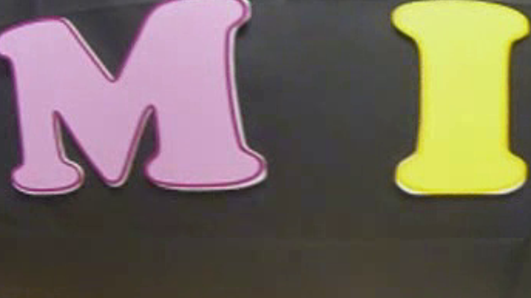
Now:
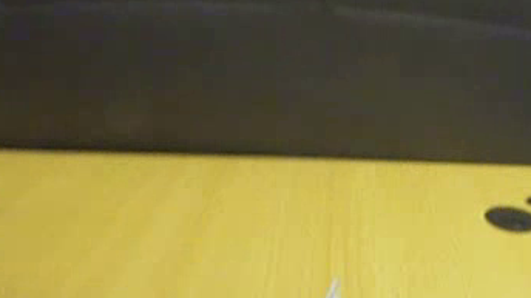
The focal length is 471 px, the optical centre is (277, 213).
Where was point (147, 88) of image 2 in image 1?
[168, 294]
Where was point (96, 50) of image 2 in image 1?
[129, 265]
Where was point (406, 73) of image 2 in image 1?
[356, 280]
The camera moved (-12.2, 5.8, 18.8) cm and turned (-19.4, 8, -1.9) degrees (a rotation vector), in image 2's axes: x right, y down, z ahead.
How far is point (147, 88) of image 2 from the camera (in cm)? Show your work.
Same point in image 1: (168, 294)
Lens distortion: too large to triangulate
Depth: about 49.8 cm
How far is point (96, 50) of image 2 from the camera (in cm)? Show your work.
Same point in image 1: (129, 265)
Lens distortion: too large to triangulate
Depth: about 46.2 cm
